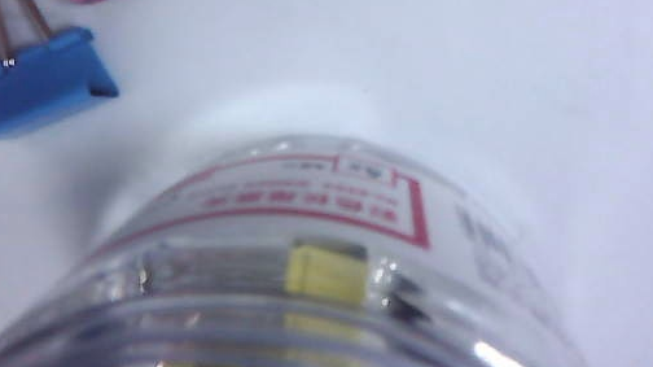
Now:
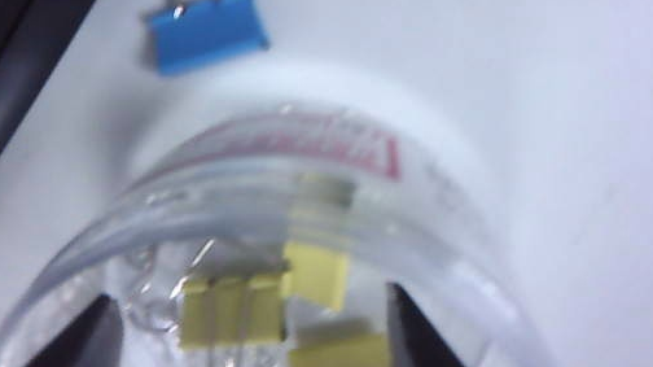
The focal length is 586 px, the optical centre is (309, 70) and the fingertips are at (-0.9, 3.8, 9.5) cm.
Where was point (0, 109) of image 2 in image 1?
out of view
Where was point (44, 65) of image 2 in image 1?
out of view
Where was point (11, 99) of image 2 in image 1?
out of view
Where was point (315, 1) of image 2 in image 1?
[165, 37]
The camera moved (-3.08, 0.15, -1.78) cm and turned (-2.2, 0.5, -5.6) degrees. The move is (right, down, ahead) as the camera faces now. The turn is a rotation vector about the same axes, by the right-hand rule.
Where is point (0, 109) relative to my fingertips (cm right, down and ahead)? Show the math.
Match in image 1: out of view, so can't triangulate
Depth ≈ 13.3 cm
Right of the camera = (x - centre x) × depth / focal length = (0 - 309) × 13.3 / 586 = -7.0 cm
Down from the camera = (y - centre y) × depth / focal length = (109 - 70) × 13.3 / 586 = 0.9 cm
From the fingertips = (right, down, depth) - fingertips = (-7.0, 0.9, 13.3) - (-0.9, 3.8, 9.5) = (-6.1, -2.9, 3.8) cm
Is that point where the fingertips would close? no
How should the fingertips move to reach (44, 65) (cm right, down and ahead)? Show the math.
Match in image 1: out of view, so can't triangulate
Depth ≈ 13.3 cm
Right of the camera = (x - centre x) × depth / focal length = (44 - 309) × 13.3 / 586 = -6.0 cm
Down from the camera = (y - centre y) × depth / focal length = (65 - 70) × 13.3 / 586 = -0.1 cm
From the fingertips = (right, down, depth) - fingertips = (-6.0, -0.1, 13.3) - (-0.9, 3.8, 9.5) = (-5.1, -3.9, 3.8) cm
Is that point where the fingertips would close? no
